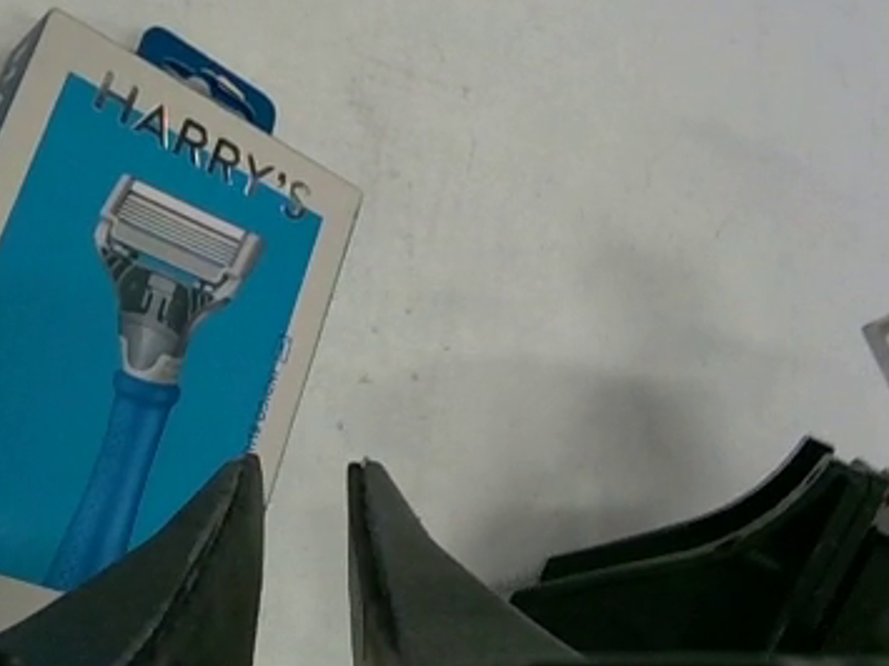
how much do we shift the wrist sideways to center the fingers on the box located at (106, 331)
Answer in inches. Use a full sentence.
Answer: Relative to the jaws, the side-to-side position of the box located at (106, 331) is 2.4in to the left.
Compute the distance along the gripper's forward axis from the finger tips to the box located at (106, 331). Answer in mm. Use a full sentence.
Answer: The axial distance from the jaws to the box located at (106, 331) is 95mm.
